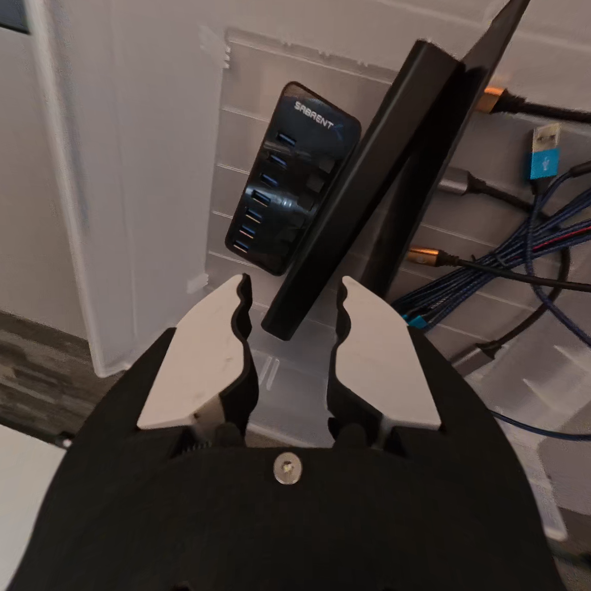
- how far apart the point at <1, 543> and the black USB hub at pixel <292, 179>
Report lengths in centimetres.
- The estimated distance from the black USB hub at pixel <292, 179> to the point at <1, 543> is 279.4cm.
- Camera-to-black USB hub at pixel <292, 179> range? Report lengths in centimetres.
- Relative to the camera, the black USB hub at pixel <292, 179> sits at a depth of 15.3cm.
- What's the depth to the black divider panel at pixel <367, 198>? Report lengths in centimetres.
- In camera coordinates, the black divider panel at pixel <367, 198> has a depth of 12.7cm.
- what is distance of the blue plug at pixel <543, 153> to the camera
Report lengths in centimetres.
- In camera coordinates, the blue plug at pixel <543, 153> has a depth of 13.8cm.
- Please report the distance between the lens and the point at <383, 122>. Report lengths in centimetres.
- The point at <383, 122> appears at a camera distance of 11.3cm.
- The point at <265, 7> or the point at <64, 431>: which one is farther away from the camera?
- Comparing how far the point at <265, 7> and the point at <64, 431> are from the camera, the farther is the point at <64, 431>.
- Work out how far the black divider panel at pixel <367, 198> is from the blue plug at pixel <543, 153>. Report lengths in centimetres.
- The segment joining the black divider panel at pixel <367, 198> and the blue plug at pixel <543, 153> has a length of 10.6cm.
